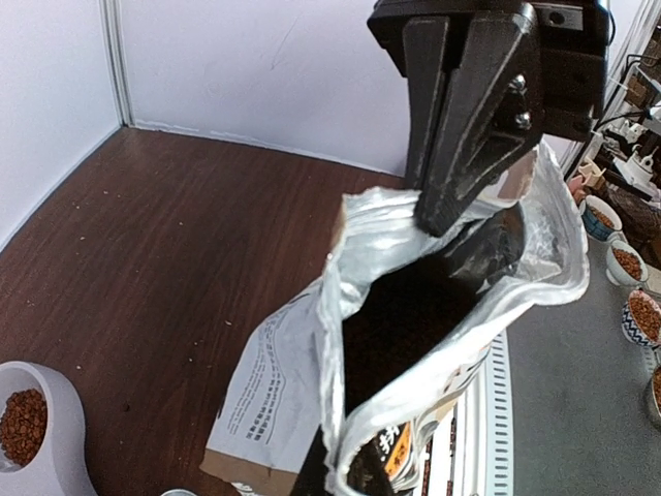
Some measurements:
camera-nearest of pixel column 446, row 213 and pixel column 351, row 117: pixel column 446, row 213
deeper object, pixel column 532, row 99 vs pixel column 641, row 292: pixel column 641, row 292
pixel column 246, row 218 camera depth: 53.2 centimeters
camera depth of pixel column 475, row 186: 12.2 centimeters
pixel column 532, row 99 to pixel column 351, row 117 dist: 58.4 centimeters
depth to pixel column 496, row 124: 12.7 centimeters
